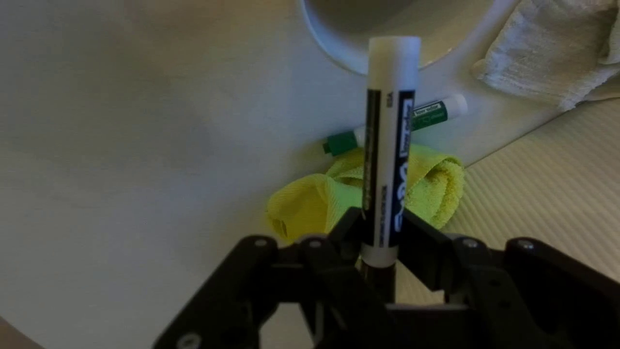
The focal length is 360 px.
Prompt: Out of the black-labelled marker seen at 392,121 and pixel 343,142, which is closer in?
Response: It looks like the black-labelled marker seen at 392,121 is nearer.

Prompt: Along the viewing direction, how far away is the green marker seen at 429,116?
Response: Close to 29.1 centimeters.

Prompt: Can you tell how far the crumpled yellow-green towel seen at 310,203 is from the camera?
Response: Estimated at 30.5 centimeters.

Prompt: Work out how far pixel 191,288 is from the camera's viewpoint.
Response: Maybe 43.5 centimeters.

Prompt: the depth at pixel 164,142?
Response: Roughly 28.4 centimeters from the viewpoint.

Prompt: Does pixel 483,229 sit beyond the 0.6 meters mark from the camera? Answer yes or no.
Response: no

